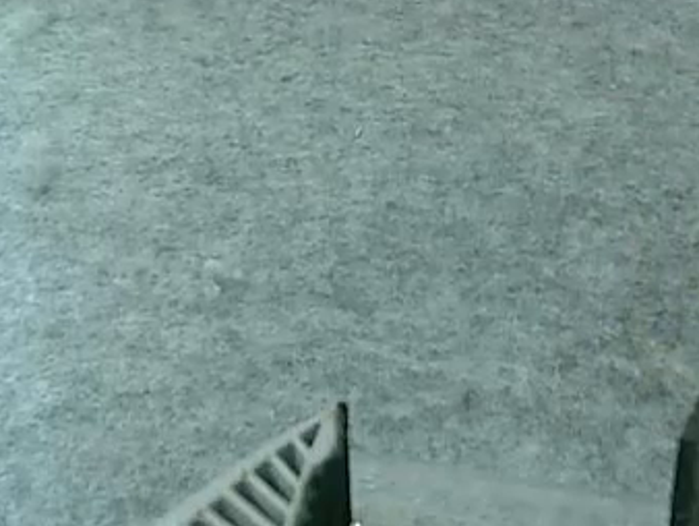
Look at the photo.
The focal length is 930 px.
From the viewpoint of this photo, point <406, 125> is 36cm away.
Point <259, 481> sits 11cm from the camera.
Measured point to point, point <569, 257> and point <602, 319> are 3cm apart.
